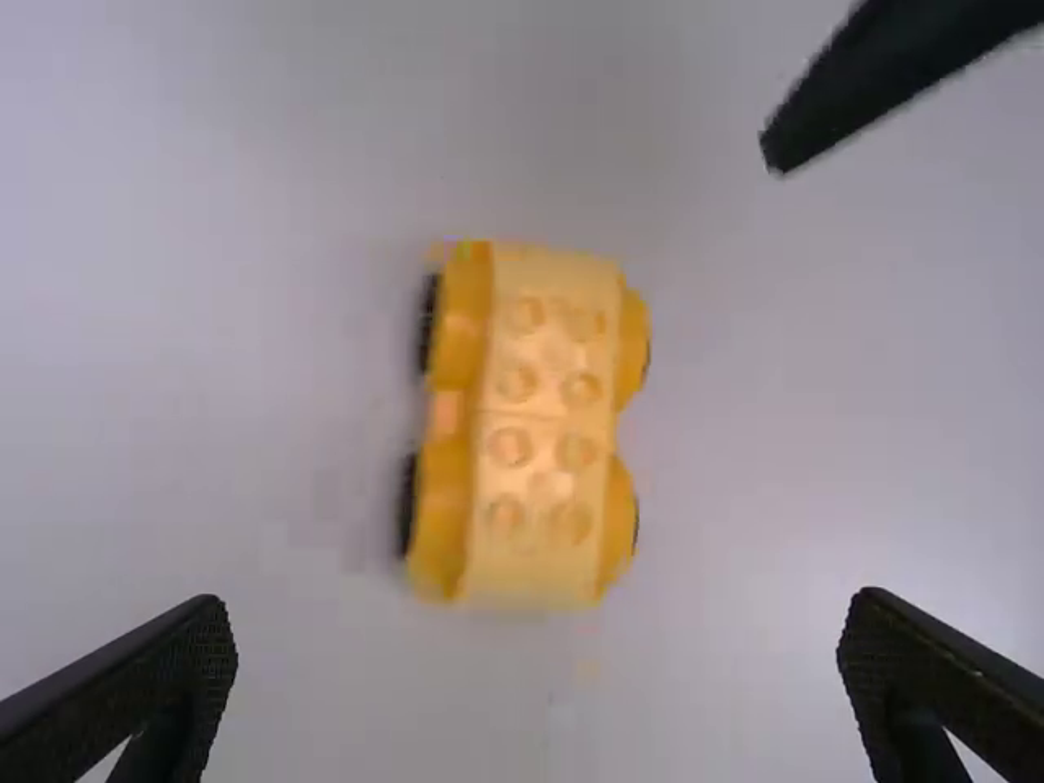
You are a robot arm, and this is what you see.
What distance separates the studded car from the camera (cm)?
14.6 cm
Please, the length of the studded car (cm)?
8.7 cm
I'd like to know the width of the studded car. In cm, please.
4.9 cm
